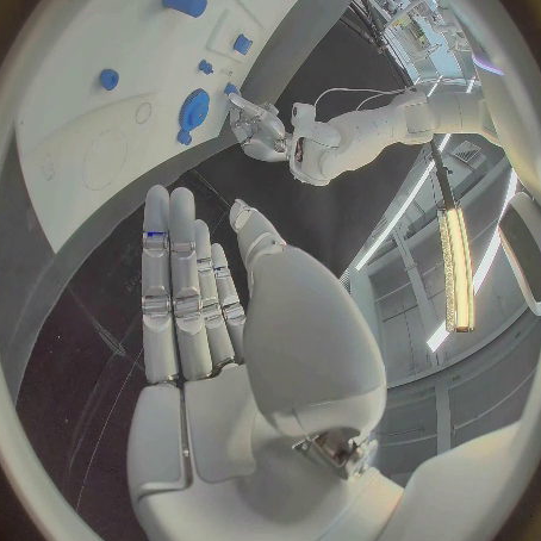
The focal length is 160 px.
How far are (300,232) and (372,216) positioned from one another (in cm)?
64.3

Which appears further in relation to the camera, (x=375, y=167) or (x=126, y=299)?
(x=375, y=167)

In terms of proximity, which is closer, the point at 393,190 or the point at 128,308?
the point at 128,308

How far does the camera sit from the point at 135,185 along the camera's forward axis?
187 mm

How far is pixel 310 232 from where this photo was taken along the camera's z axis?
1.184 metres

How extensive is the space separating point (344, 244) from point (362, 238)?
6.99 inches

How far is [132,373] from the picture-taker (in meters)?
0.467

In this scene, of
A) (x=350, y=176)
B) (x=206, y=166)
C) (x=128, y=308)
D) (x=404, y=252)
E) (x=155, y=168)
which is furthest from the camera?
(x=404, y=252)

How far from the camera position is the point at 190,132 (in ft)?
0.783

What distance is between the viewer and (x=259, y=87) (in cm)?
34.4

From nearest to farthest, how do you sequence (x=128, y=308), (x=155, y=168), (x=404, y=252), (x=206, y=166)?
(x=155, y=168) → (x=128, y=308) → (x=206, y=166) → (x=404, y=252)

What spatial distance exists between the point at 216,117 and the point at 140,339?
2.328 feet

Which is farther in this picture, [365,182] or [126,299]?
[365,182]

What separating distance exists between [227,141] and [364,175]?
41.37 inches

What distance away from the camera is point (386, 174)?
3.349 ft

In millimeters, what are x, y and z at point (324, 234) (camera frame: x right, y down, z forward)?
(422, -225, 1201)

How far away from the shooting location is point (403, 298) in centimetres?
216.8

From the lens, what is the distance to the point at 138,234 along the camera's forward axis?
2.030 feet

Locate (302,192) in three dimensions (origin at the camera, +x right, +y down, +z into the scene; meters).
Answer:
(0.218, -0.428, 1.044)

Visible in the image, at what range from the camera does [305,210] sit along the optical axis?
1.104 m

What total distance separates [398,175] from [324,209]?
758mm

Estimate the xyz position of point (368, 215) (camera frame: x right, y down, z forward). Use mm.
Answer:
(813, -363, 1159)

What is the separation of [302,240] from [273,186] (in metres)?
0.393
